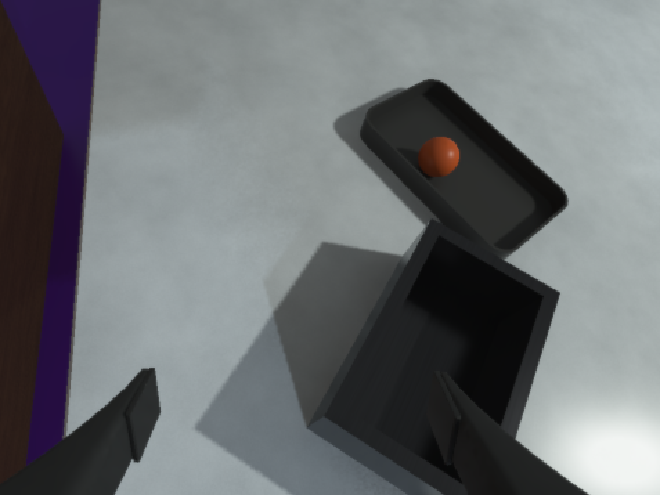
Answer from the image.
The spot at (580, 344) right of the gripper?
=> Yes
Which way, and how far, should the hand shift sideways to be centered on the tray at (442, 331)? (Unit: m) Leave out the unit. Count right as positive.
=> 0.084
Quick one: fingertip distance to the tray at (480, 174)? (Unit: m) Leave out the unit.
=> 0.249
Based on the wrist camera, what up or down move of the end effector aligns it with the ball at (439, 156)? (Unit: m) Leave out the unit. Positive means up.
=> 0.040
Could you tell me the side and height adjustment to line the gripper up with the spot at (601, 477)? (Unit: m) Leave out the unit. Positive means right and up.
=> (0.163, -0.111)
